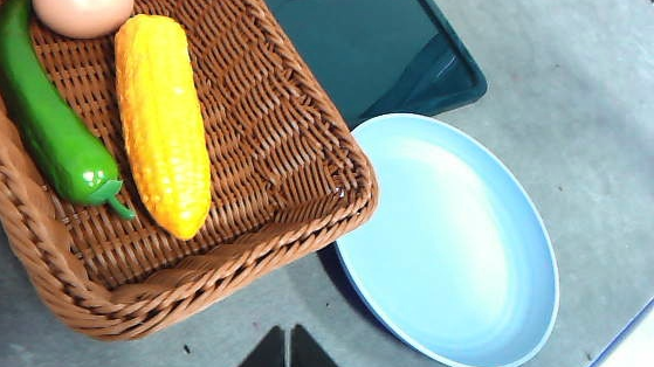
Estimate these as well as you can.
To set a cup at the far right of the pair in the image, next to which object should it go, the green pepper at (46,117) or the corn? The corn
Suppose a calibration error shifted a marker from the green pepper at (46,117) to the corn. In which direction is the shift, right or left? Right
